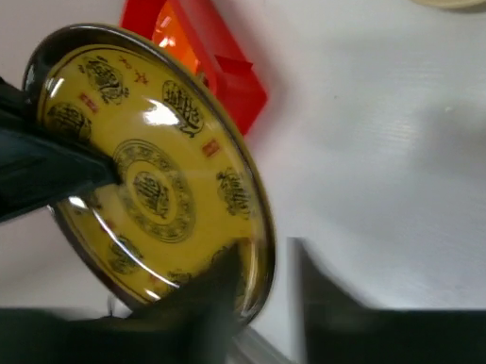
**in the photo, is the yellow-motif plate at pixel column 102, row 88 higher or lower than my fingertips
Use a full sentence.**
The yellow-motif plate at pixel column 102, row 88 is higher in the photo.

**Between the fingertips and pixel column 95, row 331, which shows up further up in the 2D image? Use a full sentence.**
The fingertips are further up in the 2D image.

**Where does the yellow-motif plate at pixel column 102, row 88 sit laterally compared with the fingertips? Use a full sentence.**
Compared with the fingertips, the yellow-motif plate sits off to the side by 74 mm to the left.

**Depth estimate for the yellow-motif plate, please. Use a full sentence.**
The photo places the yellow-motif plate at a depth of 163 mm.

